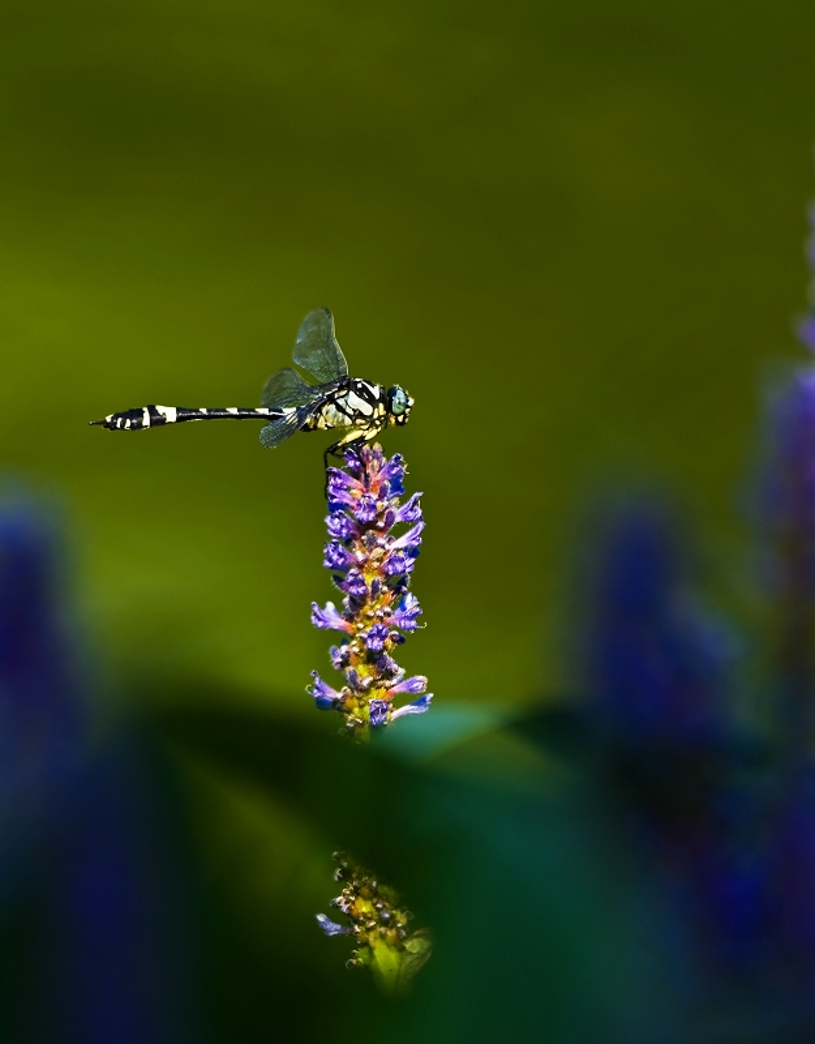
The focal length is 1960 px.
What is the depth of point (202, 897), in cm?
20.6
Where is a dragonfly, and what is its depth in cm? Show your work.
Location: (299, 397)
Opposite edges: (93, 420), (403, 389)
Size in the image = sqrt((403 - 93)^2 + (420 - 389)^2) = 312 px
Real size: about 6.9 cm
Depth = focal length * real size / size in the image = 1960 * 6.9 / 312 = 43.3 cm
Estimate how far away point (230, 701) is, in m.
0.213
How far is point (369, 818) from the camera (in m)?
0.212
